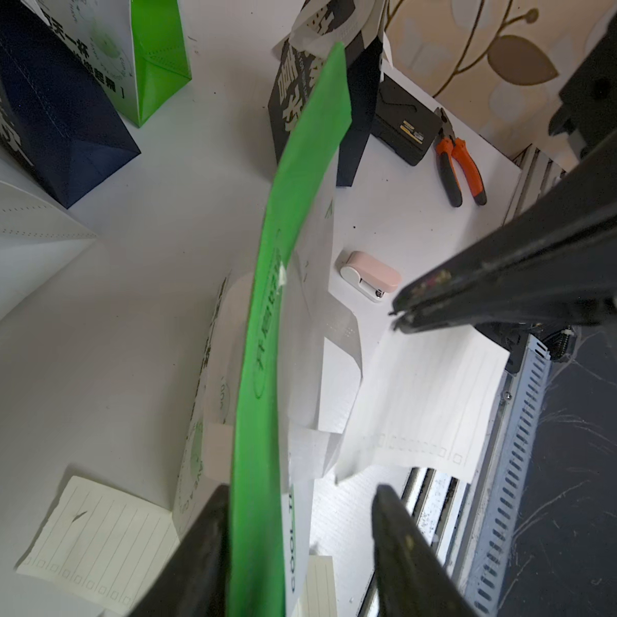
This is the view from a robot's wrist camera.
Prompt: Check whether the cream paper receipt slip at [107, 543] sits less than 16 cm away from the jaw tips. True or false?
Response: false

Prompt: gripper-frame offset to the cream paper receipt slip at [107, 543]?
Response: left by 15.8 cm / down by 19.2 cm / forward by 10.3 cm

